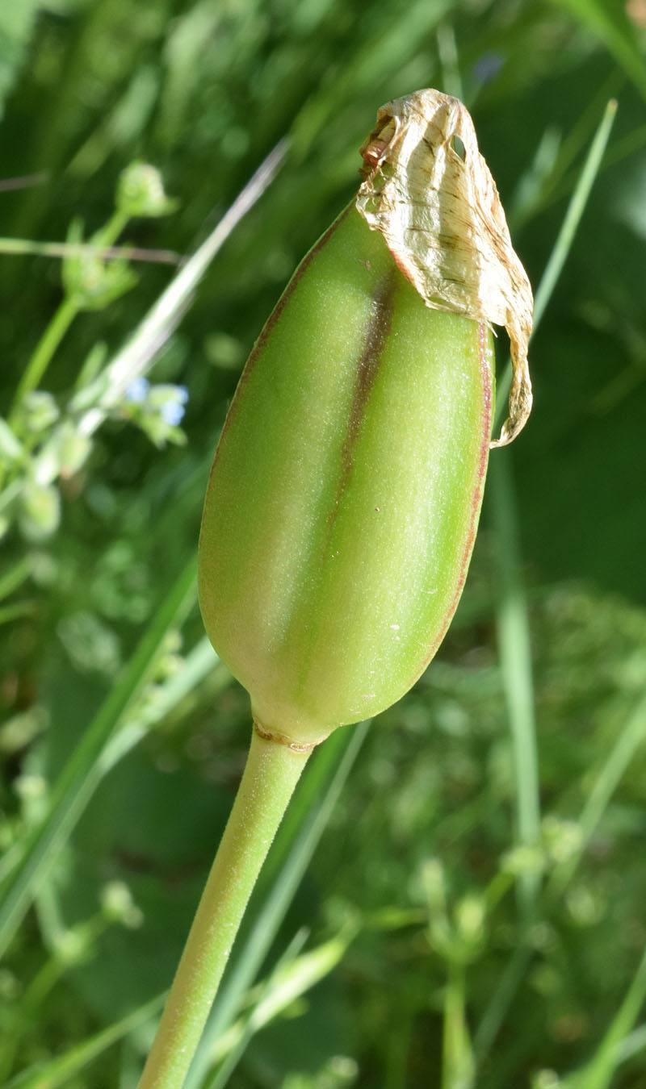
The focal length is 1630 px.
| real distance the dry brown leaf tip at (448, 226) to the green seed pod at (358, 451) | 0.6 inches |
| the dry brown leaf tip - width | 0.3 inches |
| the green seed pod at (358, 451) overall length | 1.7 inches |
| the green seed pod at (358, 451) width estimate | 0.7 inches |
